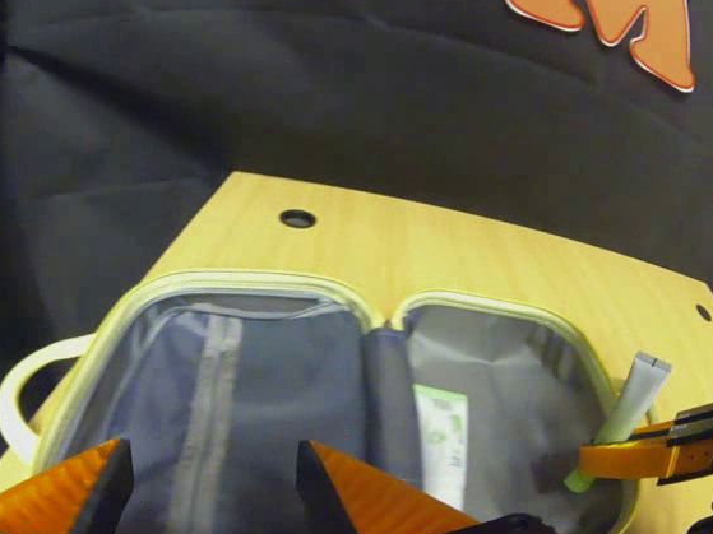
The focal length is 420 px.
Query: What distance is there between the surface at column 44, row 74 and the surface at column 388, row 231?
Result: 666 millimeters.
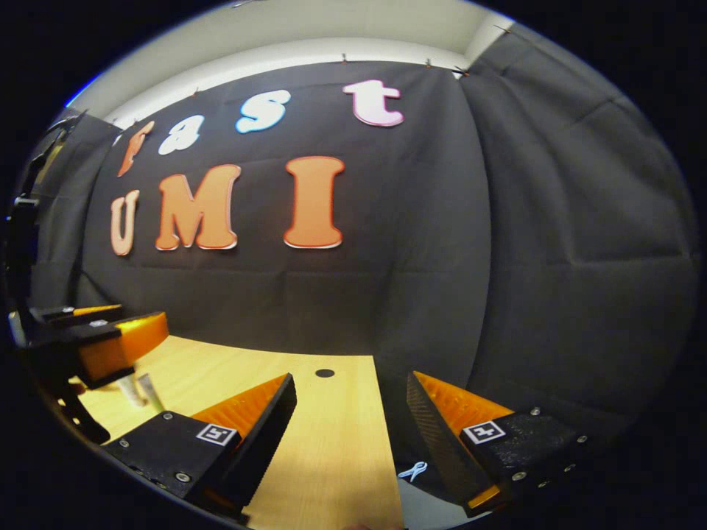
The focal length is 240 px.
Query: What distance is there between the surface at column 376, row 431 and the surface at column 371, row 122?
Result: 912 millimeters.
